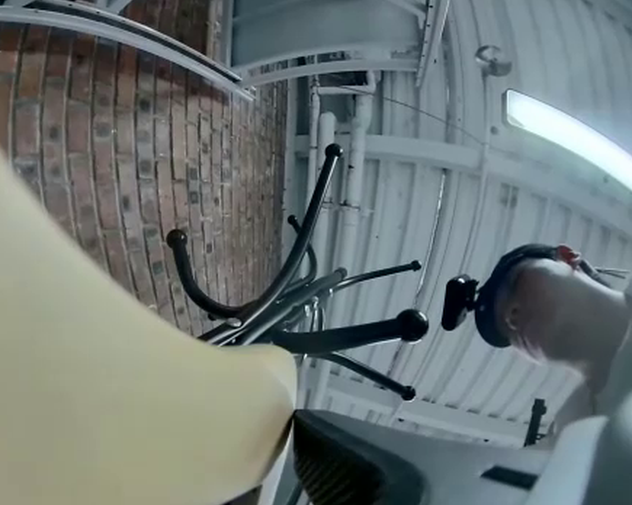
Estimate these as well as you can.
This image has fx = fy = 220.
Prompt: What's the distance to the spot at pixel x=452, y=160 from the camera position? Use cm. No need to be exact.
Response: 125 centimetres.

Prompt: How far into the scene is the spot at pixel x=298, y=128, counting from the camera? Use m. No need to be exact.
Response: 1.46 metres.

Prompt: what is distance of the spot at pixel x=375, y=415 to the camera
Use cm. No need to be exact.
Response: 192 centimetres.

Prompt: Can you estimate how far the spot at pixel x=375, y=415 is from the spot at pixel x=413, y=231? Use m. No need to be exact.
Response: 1.85 metres.

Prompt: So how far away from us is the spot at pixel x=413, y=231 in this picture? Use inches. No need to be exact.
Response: 62 inches.

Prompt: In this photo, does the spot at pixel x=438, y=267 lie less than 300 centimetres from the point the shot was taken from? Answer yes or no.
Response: Yes.

